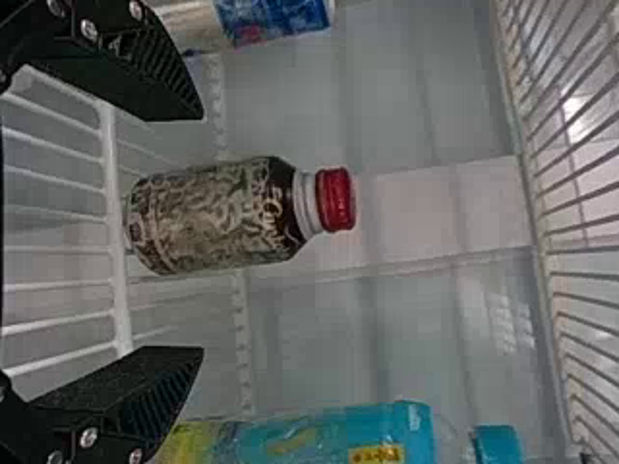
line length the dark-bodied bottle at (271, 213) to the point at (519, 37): 27 cm
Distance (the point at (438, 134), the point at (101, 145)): 28 cm
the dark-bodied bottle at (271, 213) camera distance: 23 cm
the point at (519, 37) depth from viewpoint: 34 cm
